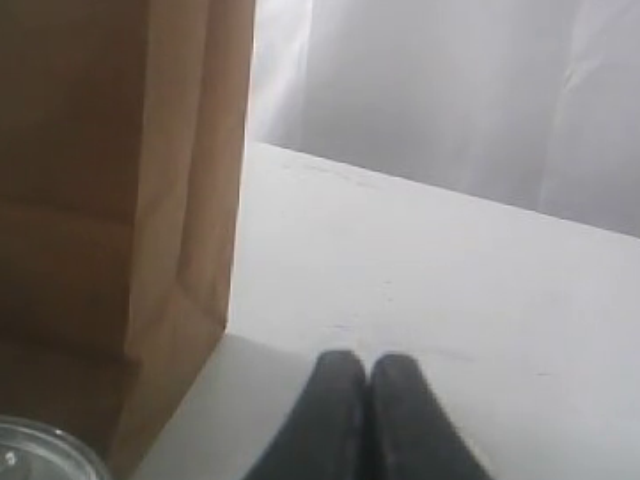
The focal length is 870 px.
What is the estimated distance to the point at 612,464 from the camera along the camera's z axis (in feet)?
1.52

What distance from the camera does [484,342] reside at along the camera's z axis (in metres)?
0.55

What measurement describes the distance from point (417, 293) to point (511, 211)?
179mm

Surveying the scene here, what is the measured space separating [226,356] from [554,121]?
1.357 feet

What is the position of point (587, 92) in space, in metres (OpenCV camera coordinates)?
(0.235, -0.129, 0.754)

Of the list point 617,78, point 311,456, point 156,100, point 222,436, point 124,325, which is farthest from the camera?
point 617,78

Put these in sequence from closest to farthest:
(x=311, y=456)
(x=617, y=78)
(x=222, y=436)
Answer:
(x=311, y=456) → (x=222, y=436) → (x=617, y=78)

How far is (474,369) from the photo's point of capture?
523mm

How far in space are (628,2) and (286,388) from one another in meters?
0.45

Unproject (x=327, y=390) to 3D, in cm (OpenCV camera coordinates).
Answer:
(0.1, 1.8, 10.5)

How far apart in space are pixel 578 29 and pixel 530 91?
68 mm

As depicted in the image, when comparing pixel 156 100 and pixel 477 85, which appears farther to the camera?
pixel 477 85

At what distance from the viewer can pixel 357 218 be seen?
2.238 feet

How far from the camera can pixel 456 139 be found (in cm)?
80.9

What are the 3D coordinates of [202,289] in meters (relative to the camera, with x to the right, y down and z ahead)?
(-0.061, 0.026, 0.465)

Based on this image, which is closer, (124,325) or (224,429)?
(124,325)

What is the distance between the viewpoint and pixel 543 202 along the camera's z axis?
0.81m

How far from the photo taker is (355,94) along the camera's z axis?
821 millimetres

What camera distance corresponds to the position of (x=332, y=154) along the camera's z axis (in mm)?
854

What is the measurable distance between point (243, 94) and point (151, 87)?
12.0cm

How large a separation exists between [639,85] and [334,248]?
0.32 metres

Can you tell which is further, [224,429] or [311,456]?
[224,429]

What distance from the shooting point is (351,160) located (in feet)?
2.79
